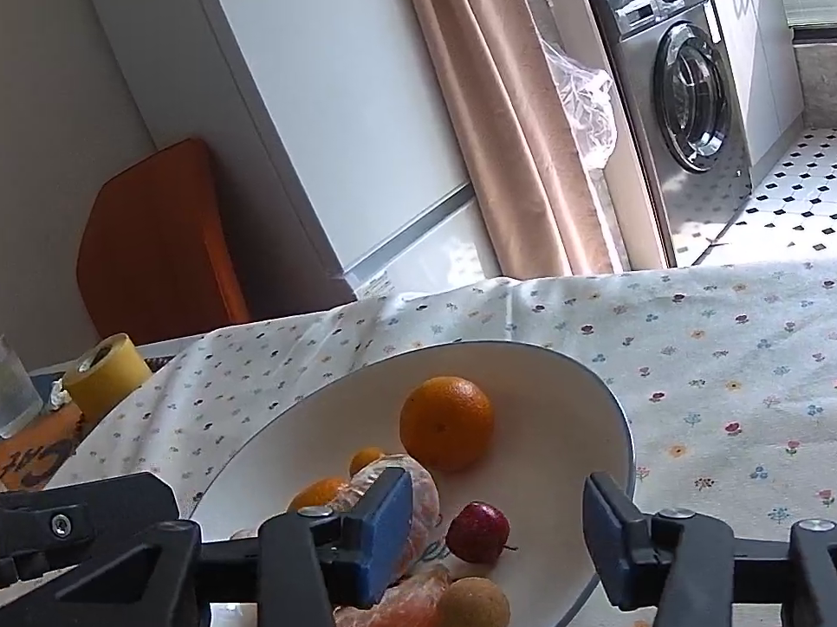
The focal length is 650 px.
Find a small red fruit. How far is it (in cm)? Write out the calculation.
Pixel: (477, 530)
Opposite edges: (453, 519), (504, 549)
Size in the image = √((504 − 453)² + (549 − 519)²) = 59 px
Physical size ≈ 2.3 cm
Depth = focal length × physical size / size in the image = 650 × 2.3 / 59 = 25.3 cm
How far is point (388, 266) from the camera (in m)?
1.081
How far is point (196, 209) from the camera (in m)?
1.010
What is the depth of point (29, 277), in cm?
108.3
